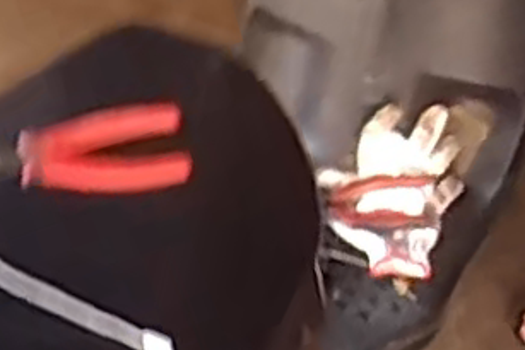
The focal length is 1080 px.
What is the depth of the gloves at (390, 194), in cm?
115.9
